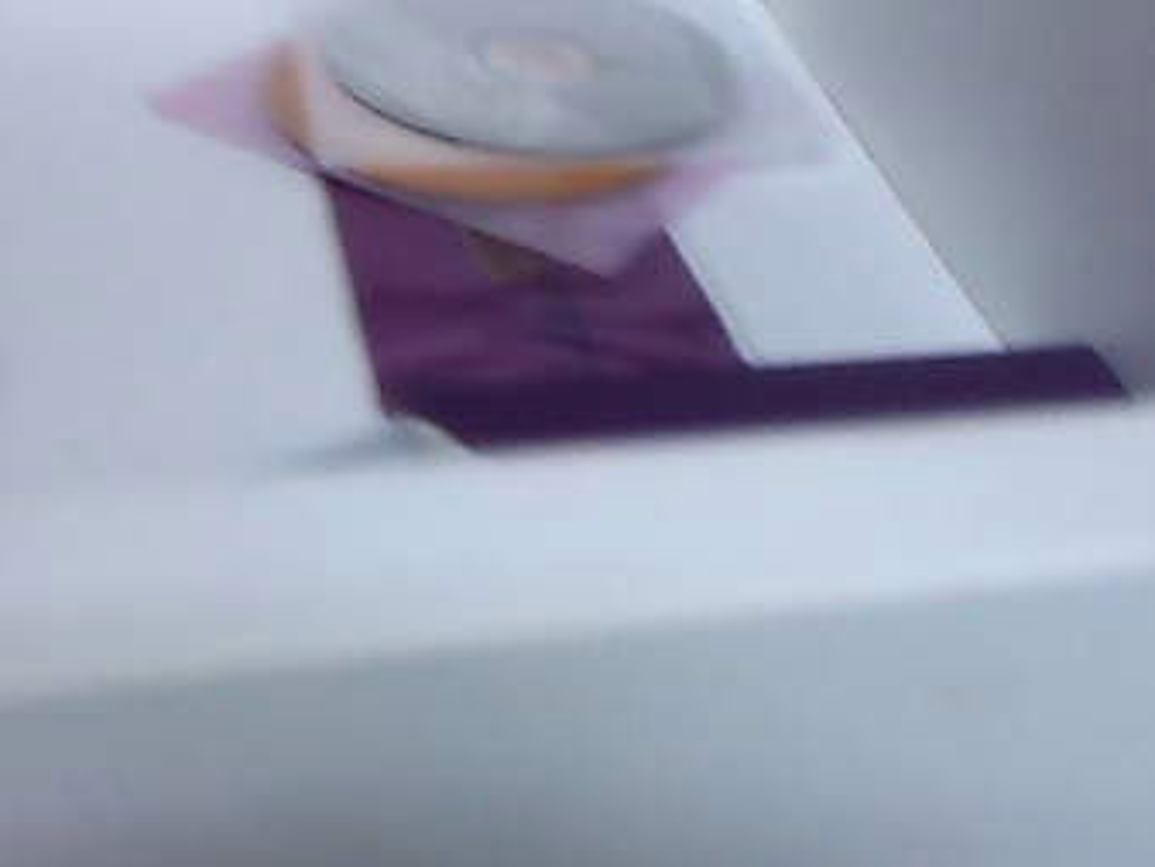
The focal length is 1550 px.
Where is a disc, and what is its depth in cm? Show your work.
Pixel: (484, 59)
Opposite edges: (322, 30), (732, 93)
Span in the image = √((732 − 322)² + (93 − 30)²) = 415 px
Real span ≈ 12.1 cm
Depth = focal length × real span / span in the image = 1550 × 12.1 / 415 = 45.2 cm
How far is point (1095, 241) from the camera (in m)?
0.336
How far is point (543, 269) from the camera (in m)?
0.384
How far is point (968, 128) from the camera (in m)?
0.392
